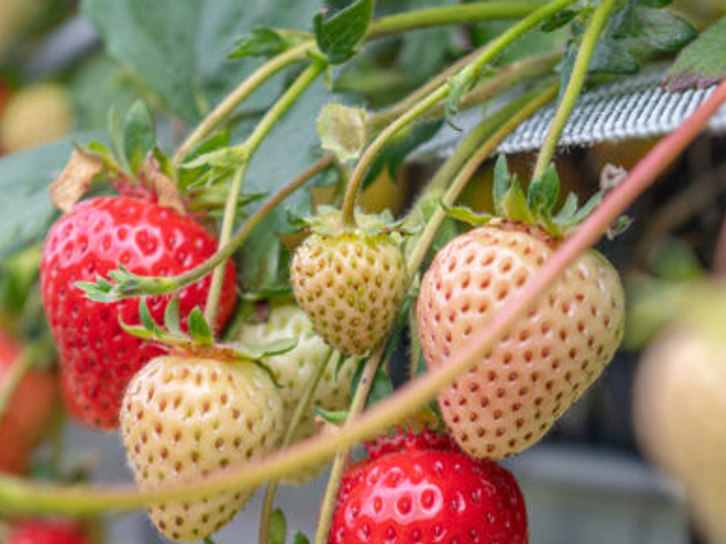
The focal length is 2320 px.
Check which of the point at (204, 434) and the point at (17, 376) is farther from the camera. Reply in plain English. Comparing the point at (204, 434) with the point at (17, 376), the object at greater depth is the point at (17, 376).
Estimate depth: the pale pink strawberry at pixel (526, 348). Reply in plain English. The depth at the pale pink strawberry at pixel (526, 348) is 0.39 m.
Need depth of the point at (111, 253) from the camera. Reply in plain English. The estimated depth of the point at (111, 253) from the camera is 0.44 m.
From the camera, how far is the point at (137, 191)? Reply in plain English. The distance between the lens and the point at (137, 191) is 0.46 m.
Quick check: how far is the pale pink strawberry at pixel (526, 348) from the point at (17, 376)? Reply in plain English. The actual distance between the pale pink strawberry at pixel (526, 348) and the point at (17, 376) is close to 0.19 m.
